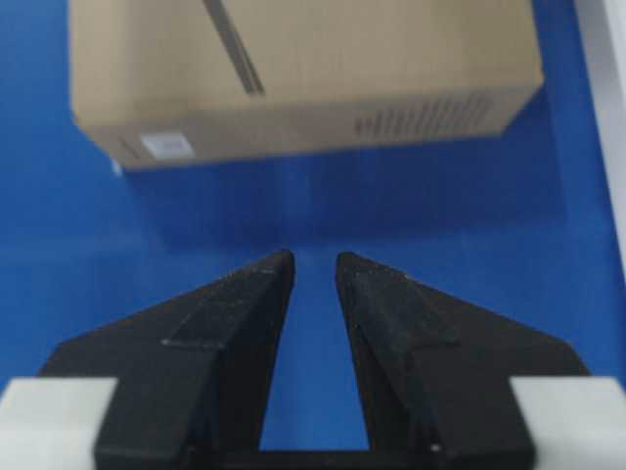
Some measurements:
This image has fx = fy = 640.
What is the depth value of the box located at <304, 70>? 28.2 centimetres
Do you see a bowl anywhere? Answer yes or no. no
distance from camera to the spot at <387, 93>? 28.2 centimetres
